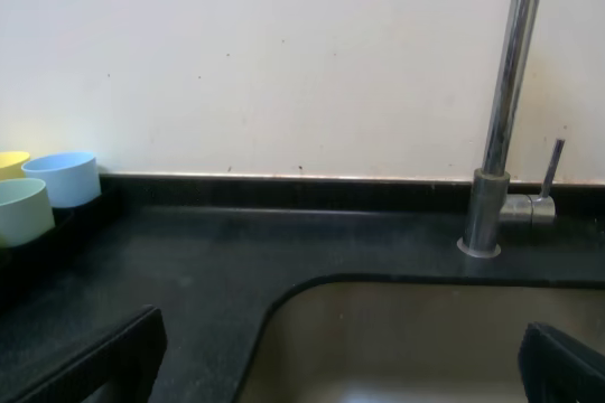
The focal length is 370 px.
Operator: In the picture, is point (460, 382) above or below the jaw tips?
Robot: In the picture, point (460, 382) is below the jaw tips.
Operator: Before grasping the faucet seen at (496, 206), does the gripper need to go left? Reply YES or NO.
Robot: NO
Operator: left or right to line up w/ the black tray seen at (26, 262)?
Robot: Left, I think.
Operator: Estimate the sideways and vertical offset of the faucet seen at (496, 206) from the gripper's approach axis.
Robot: Shift 15.6 centimetres right and 10.6 centimetres down.
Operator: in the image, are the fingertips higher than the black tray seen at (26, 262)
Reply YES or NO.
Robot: NO.
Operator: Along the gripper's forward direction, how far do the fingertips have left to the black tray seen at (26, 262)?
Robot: 21.8 centimetres from the fingertips.
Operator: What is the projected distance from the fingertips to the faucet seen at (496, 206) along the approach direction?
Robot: 26.8 centimetres or so.
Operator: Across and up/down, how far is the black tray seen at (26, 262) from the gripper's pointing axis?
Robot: You'd move 32.1 centimetres left and 14.7 centimetres down.
